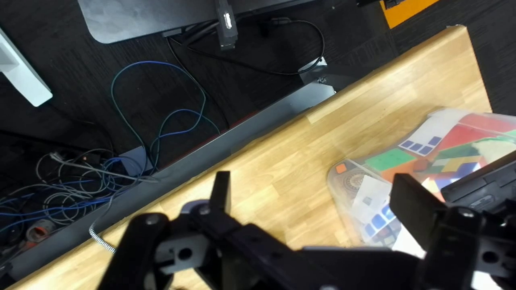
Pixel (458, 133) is 79 mm above the table.
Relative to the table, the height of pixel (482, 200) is 230 mm.
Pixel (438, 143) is 66 mm above the table.
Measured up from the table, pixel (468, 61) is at 0 mm.
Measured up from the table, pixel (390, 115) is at 0 mm.
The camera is 453 mm above the table.
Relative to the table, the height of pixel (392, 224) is 137 mm.
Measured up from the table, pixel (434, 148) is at 66 mm.
